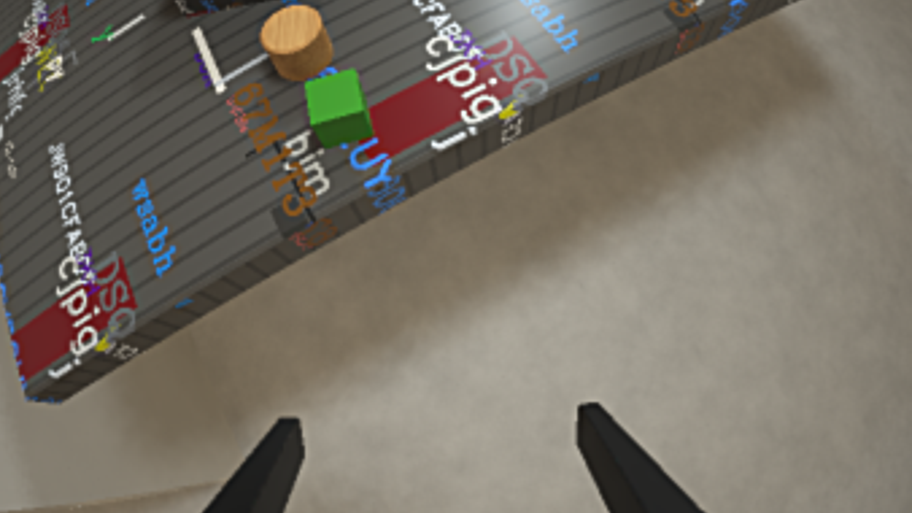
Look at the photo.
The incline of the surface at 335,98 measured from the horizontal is 0°.
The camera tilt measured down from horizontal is 73°.
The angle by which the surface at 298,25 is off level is 1°.
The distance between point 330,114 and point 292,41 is 1.7 in.
